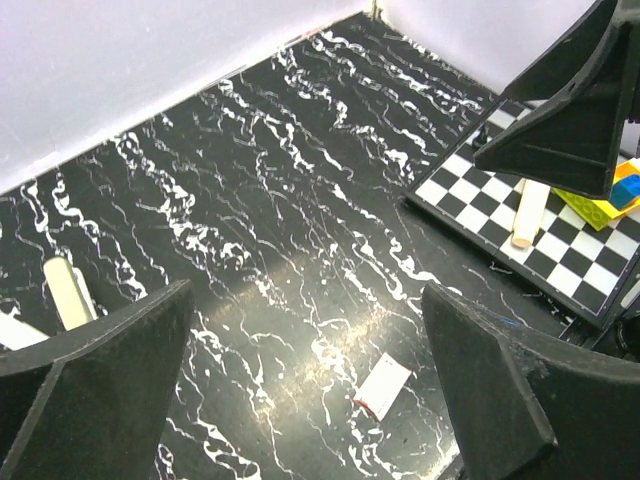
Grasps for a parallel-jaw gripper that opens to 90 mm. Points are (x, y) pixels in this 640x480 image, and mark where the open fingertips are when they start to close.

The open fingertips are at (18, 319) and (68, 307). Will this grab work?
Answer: No

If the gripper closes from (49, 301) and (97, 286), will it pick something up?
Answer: Yes

